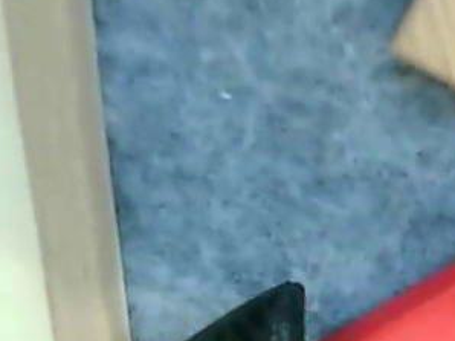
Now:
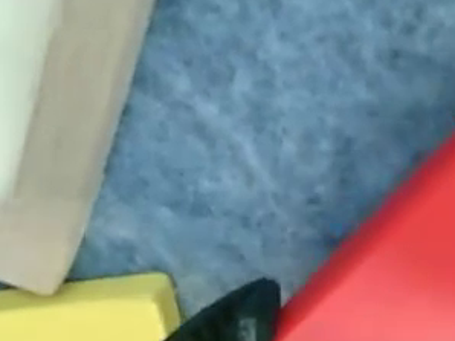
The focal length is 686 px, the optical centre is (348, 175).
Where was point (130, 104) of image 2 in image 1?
[132, 303]
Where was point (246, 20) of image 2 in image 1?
[190, 204]
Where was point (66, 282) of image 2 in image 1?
out of view
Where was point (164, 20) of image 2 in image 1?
[129, 230]
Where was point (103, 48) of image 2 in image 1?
[85, 273]
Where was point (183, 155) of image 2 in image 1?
[189, 326]
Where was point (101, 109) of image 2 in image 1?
[104, 319]
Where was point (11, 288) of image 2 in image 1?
out of view
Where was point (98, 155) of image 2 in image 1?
out of view
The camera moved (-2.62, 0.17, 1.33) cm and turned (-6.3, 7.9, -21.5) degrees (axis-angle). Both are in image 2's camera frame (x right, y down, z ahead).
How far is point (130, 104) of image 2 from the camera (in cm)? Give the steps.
Same point in image 1: (132, 303)
Lens distortion: small
With the camera's turn undone = (132, 303) rotated by (6.3, -7.9, 21.5) degrees = (7, 123)
Disparity in x = 7 - 130 = -123 px
Pixels from centre = 7 - 348 = -341 px
Depth = (focal length * move right - pixels from centre * move ahead) / disparity = (686 * (-2.62) - (-341) * 1.33) / (-123) = (-1797.32 - (-453.53)) / (-123) = -1343.79 / (-123) = 10.9 cm
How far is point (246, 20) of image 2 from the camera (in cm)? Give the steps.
Same point in image 1: (190, 204)
Lens distortion: small
With the camera's turn undone = (190, 204) rotated by (6.3, -7.9, 21.5) degrees = (102, 49)
Disparity in x = 102 - 246 = -144 px
Pixels from centre = 102 - 348 = -246 px
Depth = (focal length * move right - pixels from centre * move ahead) / disparity = (686 * (-2.62) - (-246) * 1.33) / (-144) = (-1797.32 - (-327.18)) / (-144) = -1470.14 / (-144) = 10.2 cm
